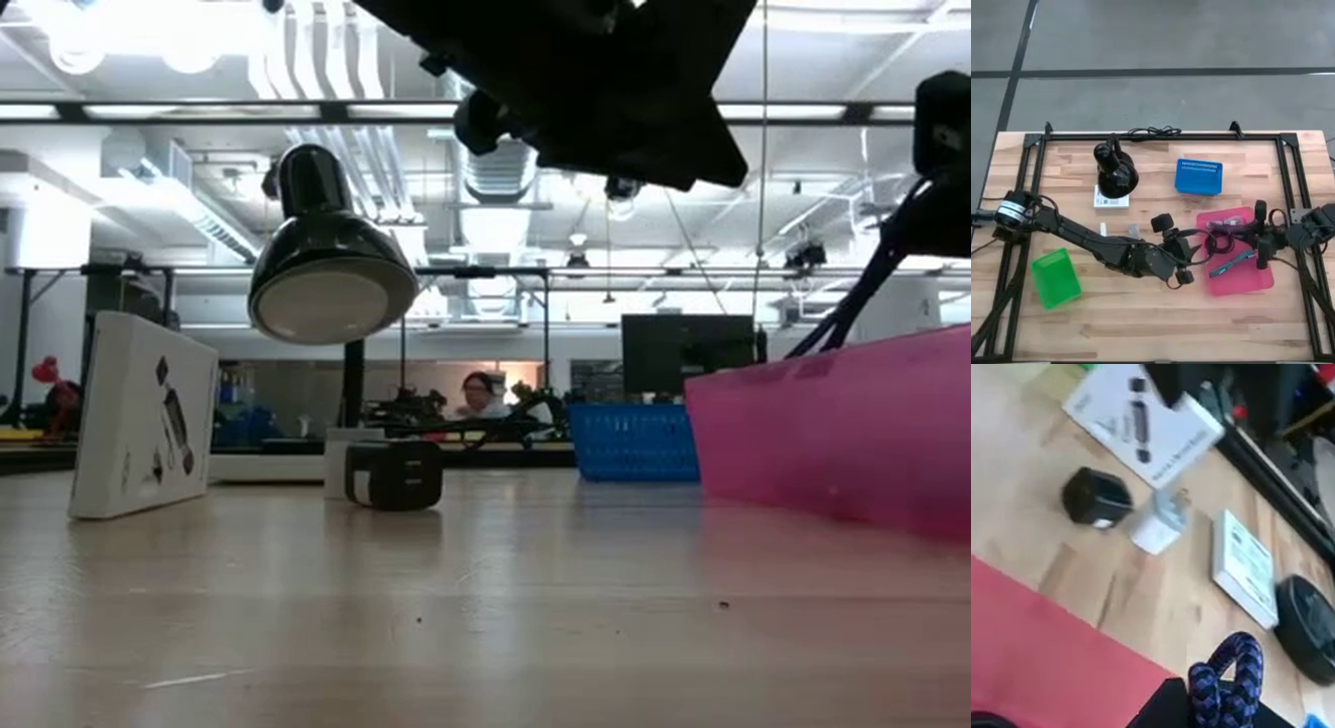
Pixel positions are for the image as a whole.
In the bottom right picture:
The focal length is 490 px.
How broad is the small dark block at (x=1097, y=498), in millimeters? Maybe 51 mm.
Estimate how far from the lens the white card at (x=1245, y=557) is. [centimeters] I'd say 50 cm.
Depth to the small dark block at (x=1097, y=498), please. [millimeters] It's roughly 335 mm from the lens.
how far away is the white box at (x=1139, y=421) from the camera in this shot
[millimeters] 425 mm from the camera.
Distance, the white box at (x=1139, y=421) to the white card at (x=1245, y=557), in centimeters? Straight line: 17 cm.
